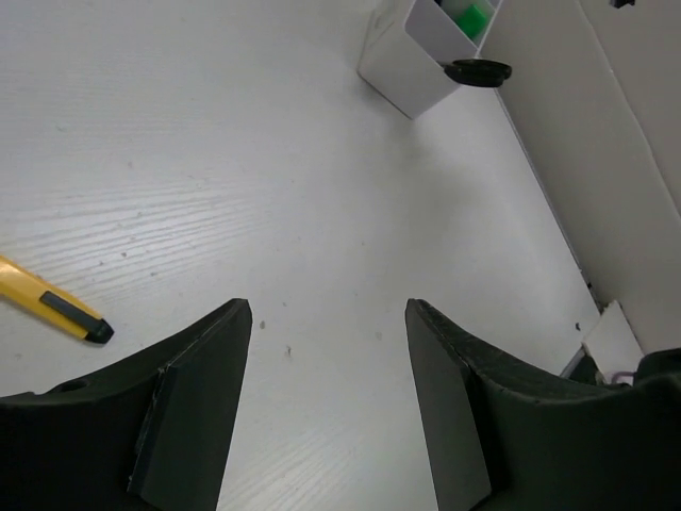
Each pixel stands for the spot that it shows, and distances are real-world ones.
A straight line from the spot at pixel <651, 268> to the spot at pixel <364, 464> would be 0.619 m long.
Out of the spot at pixel <407, 386> and the spot at pixel <651, 268>, closest to the camera is the spot at pixel <407, 386>.
Measured in 3D, the distance from the spot at pixel <27, 258> to the spot at pixel <417, 451> is 0.302 m.
The image puts the spot at pixel <19, 380> at a depth of 0.199 m.
